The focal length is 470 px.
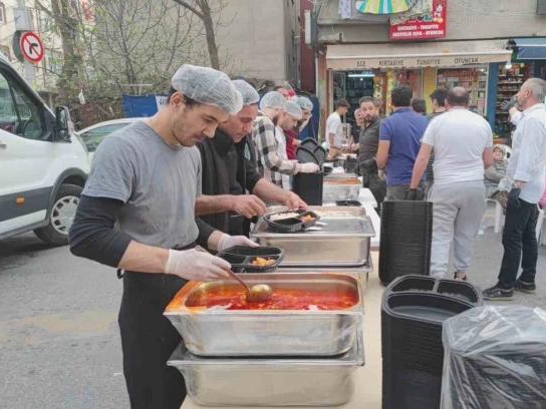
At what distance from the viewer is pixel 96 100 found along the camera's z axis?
12.4 meters

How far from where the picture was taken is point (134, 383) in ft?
5.87

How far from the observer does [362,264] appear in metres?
2.00

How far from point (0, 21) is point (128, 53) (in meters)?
18.5

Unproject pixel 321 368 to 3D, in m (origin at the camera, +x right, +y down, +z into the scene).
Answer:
(0.13, 0.43, 1.23)

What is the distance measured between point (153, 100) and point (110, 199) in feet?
31.6

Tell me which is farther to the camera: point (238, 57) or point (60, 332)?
point (238, 57)

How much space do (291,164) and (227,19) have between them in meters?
13.7

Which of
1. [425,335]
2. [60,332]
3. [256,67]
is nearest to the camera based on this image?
[425,335]

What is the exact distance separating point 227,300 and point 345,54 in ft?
36.2

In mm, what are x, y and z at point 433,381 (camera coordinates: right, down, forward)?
(364, 403, 1049)

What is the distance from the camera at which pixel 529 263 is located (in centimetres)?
418

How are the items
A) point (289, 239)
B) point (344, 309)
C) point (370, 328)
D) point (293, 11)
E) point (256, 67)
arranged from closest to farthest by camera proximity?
point (344, 309) → point (370, 328) → point (289, 239) → point (256, 67) → point (293, 11)

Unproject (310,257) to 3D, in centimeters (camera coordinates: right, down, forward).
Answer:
(17, 23, 208)

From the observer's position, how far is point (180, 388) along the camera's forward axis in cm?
182

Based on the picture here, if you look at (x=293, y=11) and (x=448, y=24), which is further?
(x=293, y=11)

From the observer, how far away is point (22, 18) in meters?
8.58

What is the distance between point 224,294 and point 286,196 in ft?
3.93

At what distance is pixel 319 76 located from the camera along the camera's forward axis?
13.1 metres

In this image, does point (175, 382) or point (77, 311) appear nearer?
point (175, 382)

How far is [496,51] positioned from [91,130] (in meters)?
8.67

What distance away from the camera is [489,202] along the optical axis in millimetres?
7367

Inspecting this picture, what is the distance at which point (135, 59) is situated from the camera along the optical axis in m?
12.3
